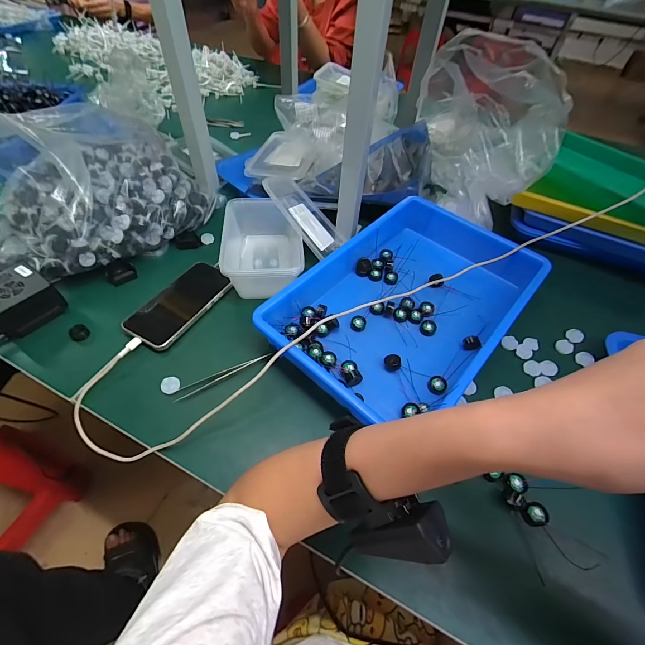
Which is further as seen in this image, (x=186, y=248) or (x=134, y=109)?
(x=134, y=109)

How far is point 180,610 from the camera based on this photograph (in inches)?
7.14

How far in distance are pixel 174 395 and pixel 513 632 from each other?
407 millimetres

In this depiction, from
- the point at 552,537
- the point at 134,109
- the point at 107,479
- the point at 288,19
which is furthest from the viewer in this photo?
the point at 107,479

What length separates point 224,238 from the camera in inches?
18.71

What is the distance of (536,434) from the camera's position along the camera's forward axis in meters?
0.14

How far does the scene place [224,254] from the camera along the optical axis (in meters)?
0.45

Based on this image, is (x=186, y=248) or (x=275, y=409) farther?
(x=186, y=248)

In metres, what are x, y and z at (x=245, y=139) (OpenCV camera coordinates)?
(-0.194, -0.462, 0.830)

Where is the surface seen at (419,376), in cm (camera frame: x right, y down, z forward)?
(12.4, 6.9, 41.8)

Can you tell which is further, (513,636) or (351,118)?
(351,118)

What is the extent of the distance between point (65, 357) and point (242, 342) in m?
0.22

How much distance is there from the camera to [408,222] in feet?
1.90

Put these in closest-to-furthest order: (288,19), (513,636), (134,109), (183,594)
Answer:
(183,594), (513,636), (288,19), (134,109)

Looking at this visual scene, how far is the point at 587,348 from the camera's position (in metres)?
0.46

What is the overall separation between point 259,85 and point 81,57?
0.64m

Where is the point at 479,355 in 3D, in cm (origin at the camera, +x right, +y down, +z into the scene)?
(18.5, 3.9, 38.6)

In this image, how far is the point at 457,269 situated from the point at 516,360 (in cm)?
15.8

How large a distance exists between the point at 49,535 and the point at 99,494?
13.3cm

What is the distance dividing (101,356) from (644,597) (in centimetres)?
63.8

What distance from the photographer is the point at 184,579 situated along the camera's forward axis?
0.20 m

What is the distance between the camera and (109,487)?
0.94 metres

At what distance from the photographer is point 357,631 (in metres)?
0.42
